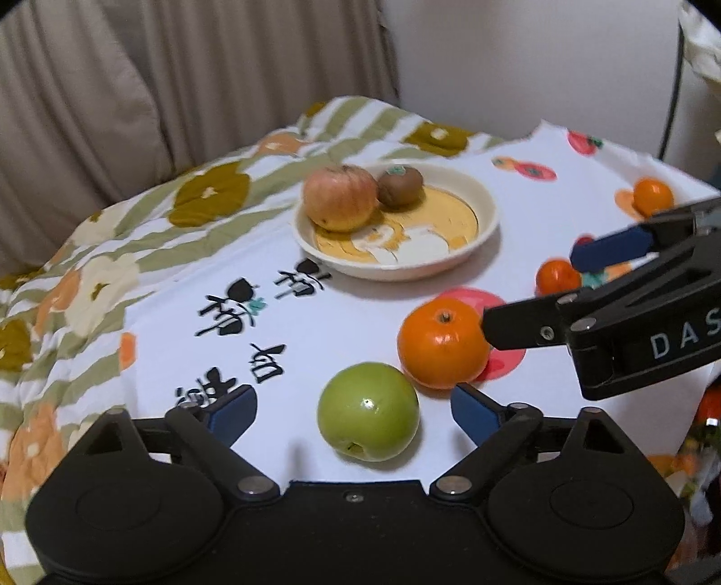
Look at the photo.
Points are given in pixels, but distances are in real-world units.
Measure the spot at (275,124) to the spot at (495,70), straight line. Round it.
88 cm.
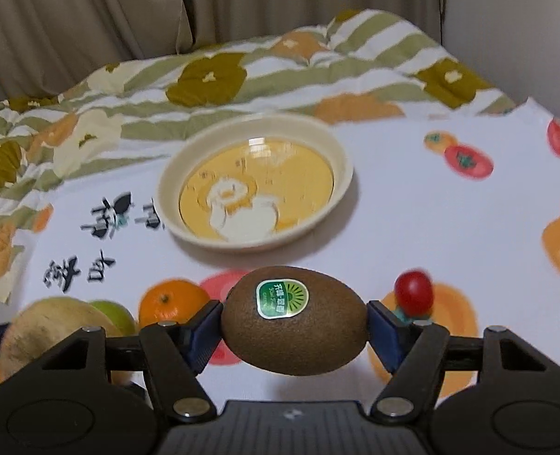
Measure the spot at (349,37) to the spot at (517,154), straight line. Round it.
87 cm.
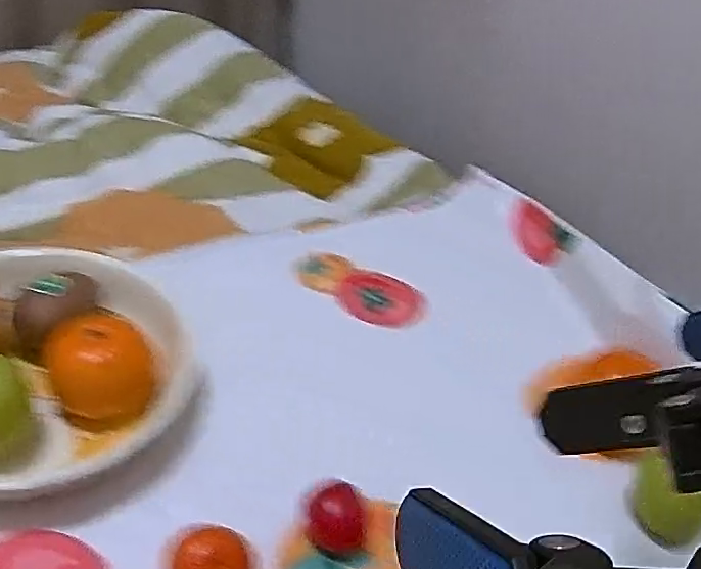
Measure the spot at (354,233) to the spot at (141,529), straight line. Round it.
31 cm.
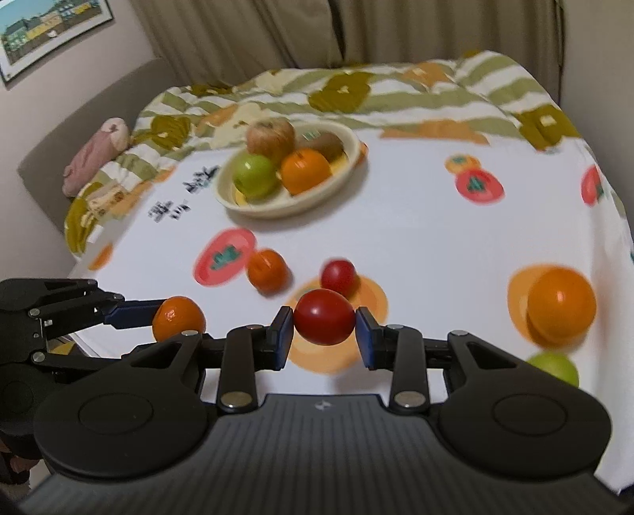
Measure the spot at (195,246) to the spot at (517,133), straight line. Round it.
77 cm.
